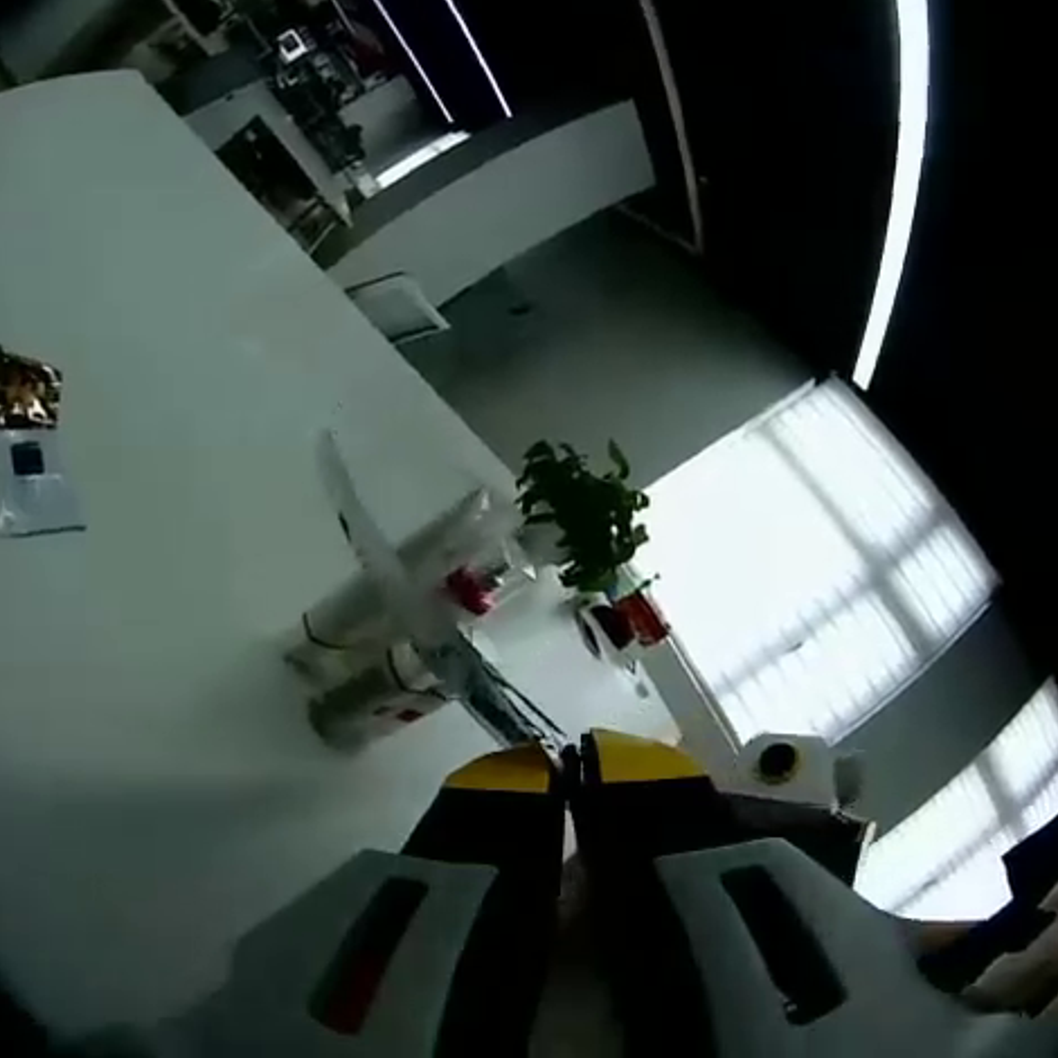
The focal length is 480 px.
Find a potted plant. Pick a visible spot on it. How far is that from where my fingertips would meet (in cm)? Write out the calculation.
Where the fingertips would meet: at (555, 699), depth ≈ 12.4 cm
Potted plant: at (566, 500), depth ≈ 107.7 cm
Ahead = object depth - fingertip depth = 107.7 - 12.4 = 95.3 cm
Right of the fingertips ≈ 0.5 cm
Down from the fingertips ≈ -8.4 cm
Total distance = √(ahead² + right² + down²) = √(95.3² + 0.5² + (-8.4)²) = 95.7 cm
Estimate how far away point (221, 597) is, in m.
0.247
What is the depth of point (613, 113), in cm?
215.6
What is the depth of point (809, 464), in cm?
252.8
